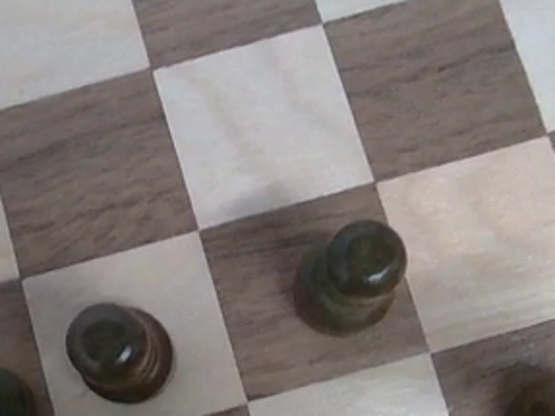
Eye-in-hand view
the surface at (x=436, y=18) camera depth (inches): 5.5
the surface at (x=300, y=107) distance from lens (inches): 5.3
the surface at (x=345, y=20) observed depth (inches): 5.5
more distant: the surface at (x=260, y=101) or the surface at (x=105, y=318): surface at (x=260, y=101)
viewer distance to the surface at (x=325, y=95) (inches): 5.3
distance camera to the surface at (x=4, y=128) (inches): 5.1
